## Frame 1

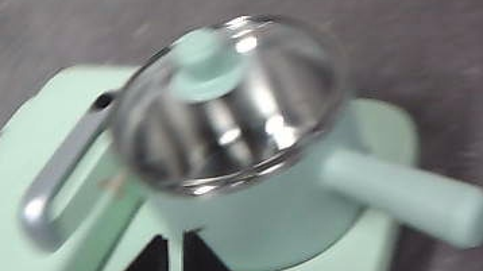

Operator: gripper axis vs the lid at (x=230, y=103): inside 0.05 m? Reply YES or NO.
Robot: NO
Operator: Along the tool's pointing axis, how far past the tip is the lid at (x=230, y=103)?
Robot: 0.261 m
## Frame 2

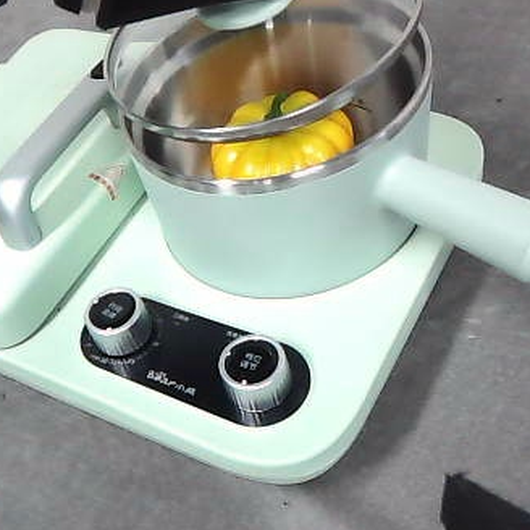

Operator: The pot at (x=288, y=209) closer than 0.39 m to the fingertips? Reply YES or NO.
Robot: YES
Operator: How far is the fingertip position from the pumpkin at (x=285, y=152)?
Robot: 0.257 m
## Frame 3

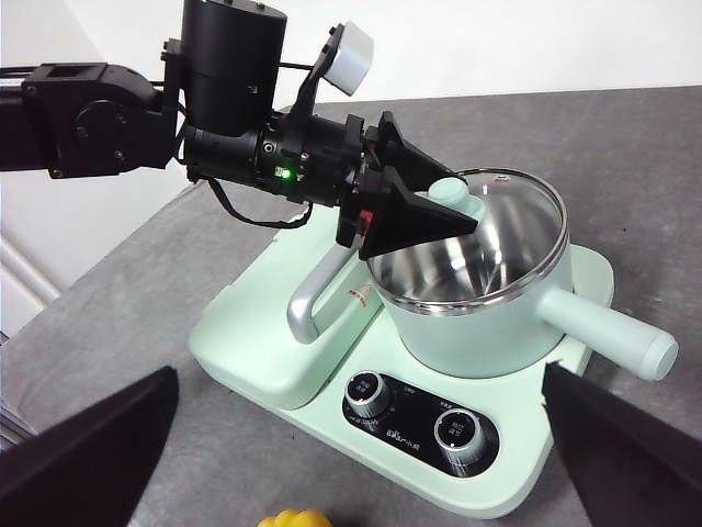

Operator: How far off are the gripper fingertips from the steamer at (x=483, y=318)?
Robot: 0.232 m
